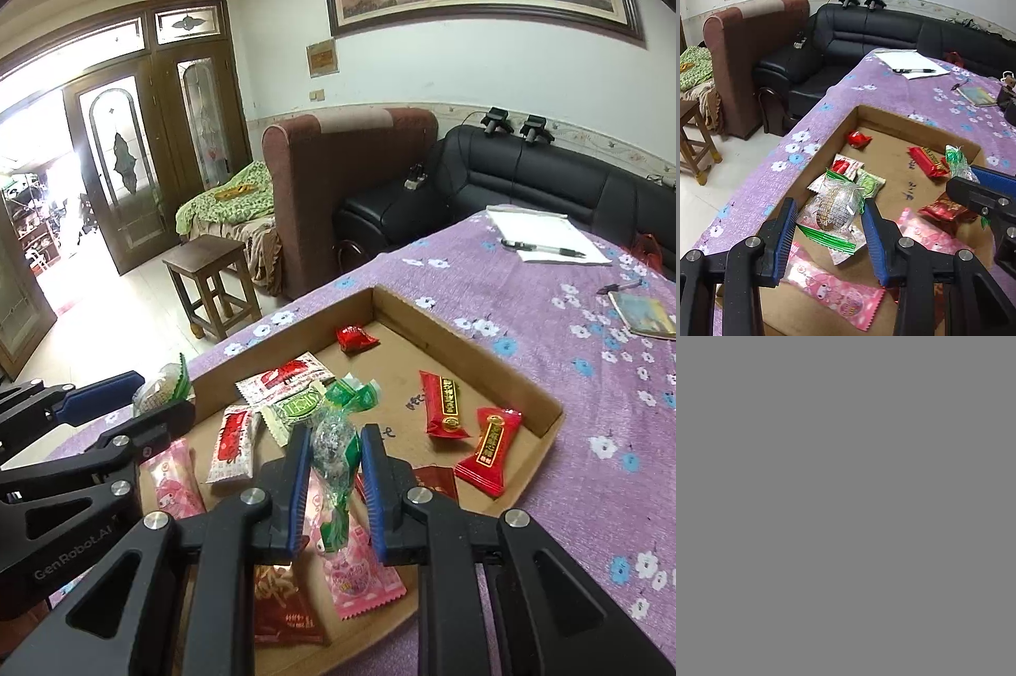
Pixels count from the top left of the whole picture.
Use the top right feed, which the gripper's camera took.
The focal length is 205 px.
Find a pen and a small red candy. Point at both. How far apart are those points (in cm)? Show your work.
Pen: at (914, 70), depth ≈ 49.9 cm
Small red candy: at (857, 140), depth ≈ 26.9 cm
Gap in the image plane ≈ 28.4 cm
Depth gap = 49.9 − 26.9 = 23.0 cm
Total distance = √(gap in the image plane² + depth gap²) = √(28.4² + 23.0²) = 36.5 cm
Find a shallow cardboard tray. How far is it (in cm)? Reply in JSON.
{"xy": [857, 116], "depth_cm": 30.5}
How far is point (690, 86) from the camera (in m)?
1.30
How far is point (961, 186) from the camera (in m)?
0.11
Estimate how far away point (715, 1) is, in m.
1.71
